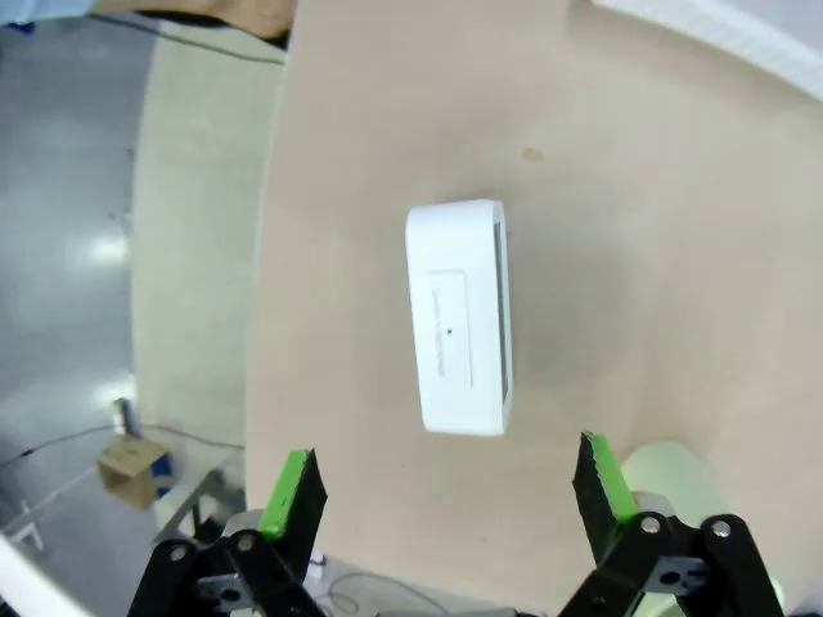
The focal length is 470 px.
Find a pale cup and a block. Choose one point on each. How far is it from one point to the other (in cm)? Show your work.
Pale cup: at (662, 465), depth ≈ 28.4 cm
Block: at (463, 315), depth ≈ 24.5 cm
Difference across the image ≈ 18.3 cm
Depth difference = 28.4 - 24.5 = 3.9 cm
Total distance = √(difference across the image² + depth difference²) = √(18.3² + 3.9²) = 18.7 cm
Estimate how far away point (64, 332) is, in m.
1.557
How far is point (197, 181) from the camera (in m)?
1.332
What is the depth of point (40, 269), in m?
1.497
